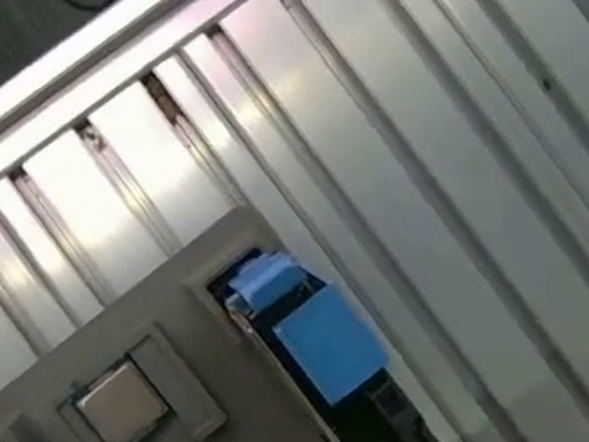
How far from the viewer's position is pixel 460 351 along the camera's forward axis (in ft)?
1.194

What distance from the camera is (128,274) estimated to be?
0.340 metres

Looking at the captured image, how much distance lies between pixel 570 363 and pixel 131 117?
0.815 ft

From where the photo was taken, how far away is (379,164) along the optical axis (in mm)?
363

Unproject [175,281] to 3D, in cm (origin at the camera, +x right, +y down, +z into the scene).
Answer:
(-5.7, 2.9, 33.5)

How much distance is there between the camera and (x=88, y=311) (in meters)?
0.336

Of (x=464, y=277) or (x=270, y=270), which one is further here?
(x=464, y=277)

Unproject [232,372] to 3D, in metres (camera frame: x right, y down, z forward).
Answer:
(-0.030, 0.072, 0.334)

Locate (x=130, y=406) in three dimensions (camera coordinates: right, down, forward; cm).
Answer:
(-7.6, 8.6, 32.0)

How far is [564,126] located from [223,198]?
17.6 centimetres

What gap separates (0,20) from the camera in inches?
45.41

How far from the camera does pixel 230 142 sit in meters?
0.353

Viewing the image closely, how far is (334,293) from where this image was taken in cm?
19.4

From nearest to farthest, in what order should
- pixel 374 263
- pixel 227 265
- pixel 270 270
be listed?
pixel 270 270 → pixel 227 265 → pixel 374 263

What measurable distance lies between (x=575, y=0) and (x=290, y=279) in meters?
0.274

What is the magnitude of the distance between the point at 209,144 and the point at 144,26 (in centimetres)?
6.9

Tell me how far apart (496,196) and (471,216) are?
1.6cm

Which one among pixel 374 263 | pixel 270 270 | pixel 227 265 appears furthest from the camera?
pixel 374 263

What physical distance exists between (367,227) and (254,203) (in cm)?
5.7

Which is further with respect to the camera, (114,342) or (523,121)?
(523,121)

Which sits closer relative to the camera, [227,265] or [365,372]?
[365,372]

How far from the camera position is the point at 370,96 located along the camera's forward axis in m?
0.365

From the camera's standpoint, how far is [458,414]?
36.1 cm
